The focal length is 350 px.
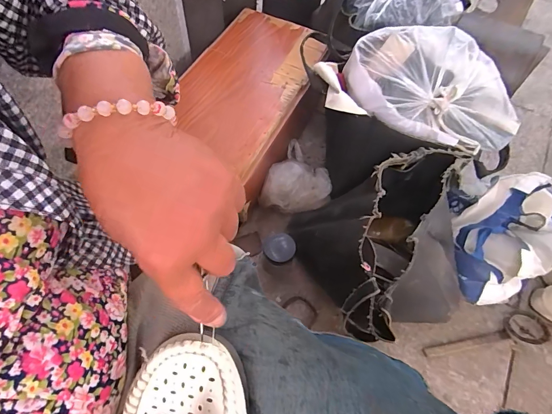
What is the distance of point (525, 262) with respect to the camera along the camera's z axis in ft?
1.985

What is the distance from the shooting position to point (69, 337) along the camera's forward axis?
212 millimetres

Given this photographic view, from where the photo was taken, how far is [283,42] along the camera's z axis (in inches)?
31.48

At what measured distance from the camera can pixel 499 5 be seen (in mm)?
1162

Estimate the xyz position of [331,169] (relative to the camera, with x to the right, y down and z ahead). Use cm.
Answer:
(11.4, -7.7, 72.9)

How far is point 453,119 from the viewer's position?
0.614 metres

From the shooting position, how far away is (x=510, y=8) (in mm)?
1124

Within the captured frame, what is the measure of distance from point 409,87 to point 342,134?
0.134 m

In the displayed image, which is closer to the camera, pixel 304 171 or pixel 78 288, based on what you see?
pixel 78 288

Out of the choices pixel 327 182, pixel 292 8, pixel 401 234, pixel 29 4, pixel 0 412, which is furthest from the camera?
pixel 292 8

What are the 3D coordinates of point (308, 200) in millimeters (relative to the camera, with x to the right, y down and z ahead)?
(69, -14, 758)

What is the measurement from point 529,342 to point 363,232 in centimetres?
42.1

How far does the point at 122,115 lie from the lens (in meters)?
0.185

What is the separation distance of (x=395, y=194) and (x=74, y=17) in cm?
56.4

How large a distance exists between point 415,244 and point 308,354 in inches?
12.98

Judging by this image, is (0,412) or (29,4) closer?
(0,412)

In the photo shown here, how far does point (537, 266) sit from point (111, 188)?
2.263ft

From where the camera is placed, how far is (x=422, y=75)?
611mm

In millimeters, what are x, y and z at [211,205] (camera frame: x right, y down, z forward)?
(-37, -1, 194)

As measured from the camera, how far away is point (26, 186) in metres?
0.172

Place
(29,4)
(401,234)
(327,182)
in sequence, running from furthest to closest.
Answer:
1. (327,182)
2. (401,234)
3. (29,4)

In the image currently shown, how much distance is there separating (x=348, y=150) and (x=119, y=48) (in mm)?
518

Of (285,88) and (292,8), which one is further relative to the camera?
(292,8)
